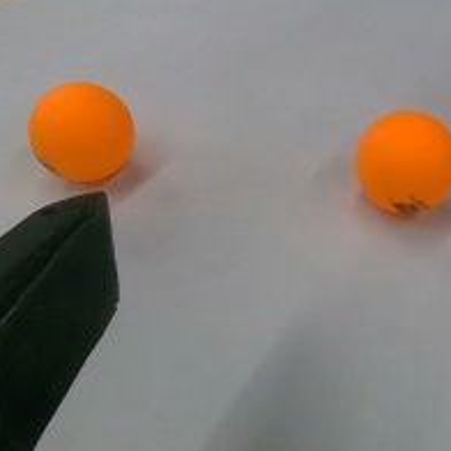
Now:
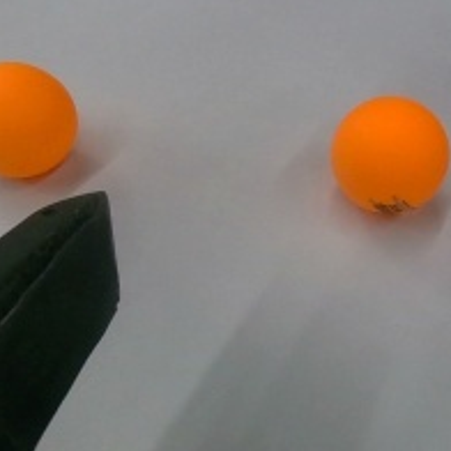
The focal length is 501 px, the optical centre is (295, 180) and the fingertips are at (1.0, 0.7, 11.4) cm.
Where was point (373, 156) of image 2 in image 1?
[393, 161]
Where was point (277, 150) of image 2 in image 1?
[306, 160]
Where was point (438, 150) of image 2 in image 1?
[450, 157]
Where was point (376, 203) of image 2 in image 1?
[395, 203]
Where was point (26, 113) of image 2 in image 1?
[95, 125]
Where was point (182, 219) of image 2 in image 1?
[223, 219]
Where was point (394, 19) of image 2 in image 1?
[409, 46]
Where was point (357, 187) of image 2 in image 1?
[378, 189]
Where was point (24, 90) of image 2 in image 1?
[91, 107]
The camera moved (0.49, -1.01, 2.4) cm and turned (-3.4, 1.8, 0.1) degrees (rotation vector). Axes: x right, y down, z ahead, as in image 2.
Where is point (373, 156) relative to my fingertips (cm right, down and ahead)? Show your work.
In image 1: (393, 161)
Lens distortion: small
Without the rotation = (393, 161) rotated by (3.4, -1.8, -0.1) degrees = (377, 131)
Parallax in y = 131 − 156 = -25 px
Pixels from centre = 131 − 180 = -49 px
Depth = (focal length × move down − pixels from centre × move ahead) / parallax = (501 × (-1.01) − (-49) × 2.4) / (-25) = (-506.01 − (-117.6)) / (-25) = -388.41 / (-25) = 15.5 cm
Right of the camera = (x − centre x) × depth / focal length = (373 − 295) × 15.5 / 501 = 2.4 cm
Down from the camera = (y − centre y) × depth / focal length = (156 − 180) × 15.5 / 501 = -0.7 cm
Offset = (right, down, depth) − fingertips = (2.4, -0.7, 15.5) − (1.0, 0.7, 11.4) = (1.4, -1.4, 4.1) cm
Between the fingers? no
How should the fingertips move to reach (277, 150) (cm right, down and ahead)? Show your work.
In image 1: (306, 160)
Lens distortion: small
Without the rotation = (306, 160) rotated by (3.4, -1.8, -0.1) degrees = (290, 130)
Parallax in y = 130 − 150 = -20 px
Pixels from centre = 130 − 180 = -50 px
Depth = (focal length × move down − pixels from centre × move ahead) / parallax = (501 × (-1.01) − (-50) × 2.4) / (-20) = (-506.01 − (-120)) / (-20) = -386.01 / (-20) = 19.3 cm
Right of the camera = (x − centre x) × depth / focal length = (277 − 295) × 19.3 / 501 = -0.7 cm
Down from the camera = (y − centre y) × depth / focal length = (150 − 180) × 19.3 / 501 = -1.2 cm
Offset = (right, down, depth) − fingertips = (-0.7, -1.2, 19.3) − (1.0, 0.7, 11.4) = (-1.7, -1.9, 7.9) cm
Between the fingers? no
